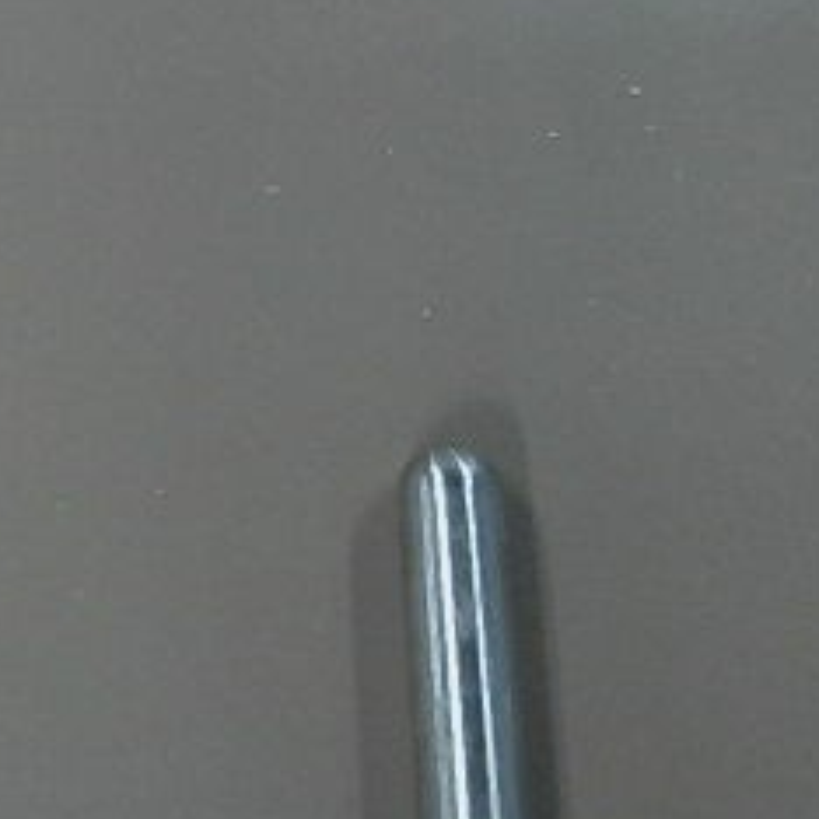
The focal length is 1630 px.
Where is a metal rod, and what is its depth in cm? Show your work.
Position in the image: (460, 593)
Edges: (422, 754), (520, 746)
Apparent span = √((520 − 422)² + (754 − 746)²) = 98 px
Actual span ≈ 2.2 cm
Distance = focal length × actual span ÷ apparent span = 1630 × 2.2 ÷ 98 = 36.6 cm
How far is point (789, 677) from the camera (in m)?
0.386
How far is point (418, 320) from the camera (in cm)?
40.0
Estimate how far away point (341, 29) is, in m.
0.417
